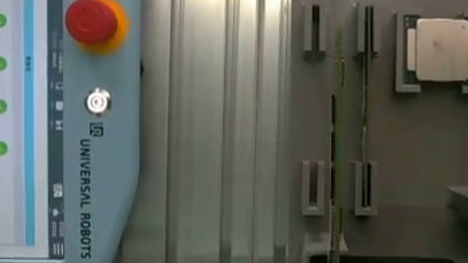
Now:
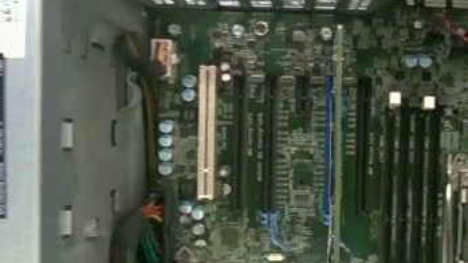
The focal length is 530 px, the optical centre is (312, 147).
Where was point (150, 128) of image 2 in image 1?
out of view
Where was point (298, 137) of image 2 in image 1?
out of view
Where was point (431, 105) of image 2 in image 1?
out of view
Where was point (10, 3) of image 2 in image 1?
out of view
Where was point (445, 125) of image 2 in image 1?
out of view
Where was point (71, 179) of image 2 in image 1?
out of view
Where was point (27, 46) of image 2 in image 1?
out of view
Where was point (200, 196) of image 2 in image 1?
out of view
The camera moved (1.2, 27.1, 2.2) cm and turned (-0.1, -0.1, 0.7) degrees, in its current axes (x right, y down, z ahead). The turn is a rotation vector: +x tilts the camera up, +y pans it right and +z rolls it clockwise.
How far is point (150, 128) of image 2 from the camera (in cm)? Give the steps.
Match in image 1: out of view, so can't triangulate
Estimated depth ≈ 34.4 cm
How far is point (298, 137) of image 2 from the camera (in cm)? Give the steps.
Match in image 1: out of view, so can't triangulate
Estimated depth ≈ 35.3 cm
